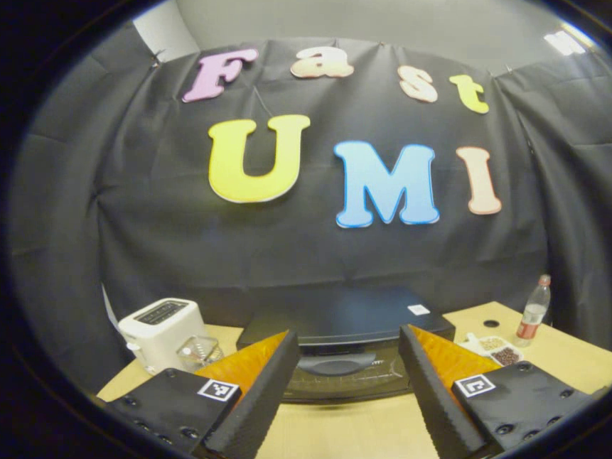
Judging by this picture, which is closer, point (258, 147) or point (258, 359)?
point (258, 359)

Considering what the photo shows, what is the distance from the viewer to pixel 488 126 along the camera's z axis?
765mm

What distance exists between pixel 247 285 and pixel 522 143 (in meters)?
1.597

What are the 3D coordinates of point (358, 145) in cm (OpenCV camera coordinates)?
(18.0, -34.5, 74.9)

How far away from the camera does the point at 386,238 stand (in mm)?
746

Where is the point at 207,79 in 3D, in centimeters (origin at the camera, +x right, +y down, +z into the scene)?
(-51.5, -79.9, 79.2)

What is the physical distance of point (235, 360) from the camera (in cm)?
10.1

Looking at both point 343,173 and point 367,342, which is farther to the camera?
point 343,173

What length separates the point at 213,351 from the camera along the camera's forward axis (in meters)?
0.432

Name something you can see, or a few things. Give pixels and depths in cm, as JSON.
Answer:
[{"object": "electric oven", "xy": [342, 348], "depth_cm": 28.9}]

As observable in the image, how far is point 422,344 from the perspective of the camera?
106 millimetres

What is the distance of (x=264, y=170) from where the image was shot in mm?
756

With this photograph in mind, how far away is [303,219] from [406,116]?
646 millimetres

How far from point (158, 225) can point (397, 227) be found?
878 mm

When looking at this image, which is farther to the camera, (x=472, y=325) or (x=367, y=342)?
(x=472, y=325)

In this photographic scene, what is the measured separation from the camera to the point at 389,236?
2.447ft

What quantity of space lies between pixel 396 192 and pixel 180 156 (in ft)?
2.696

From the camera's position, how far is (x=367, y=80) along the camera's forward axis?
0.785 meters
